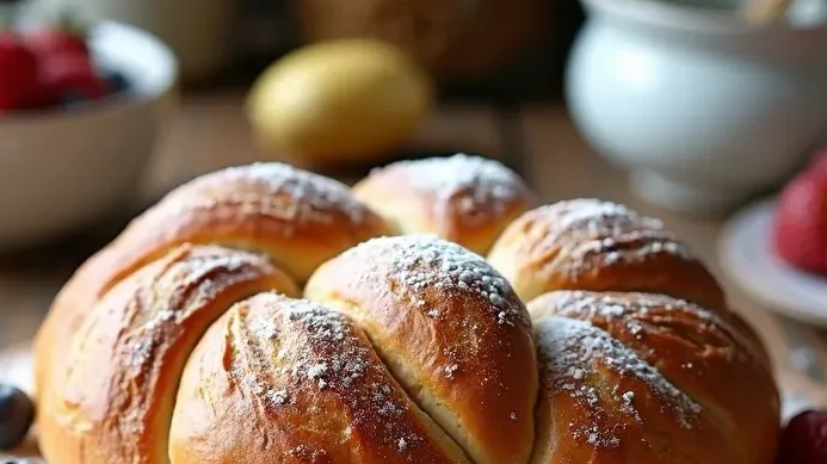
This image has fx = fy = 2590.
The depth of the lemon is 0.960 m.
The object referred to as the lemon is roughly 0.069 m long.
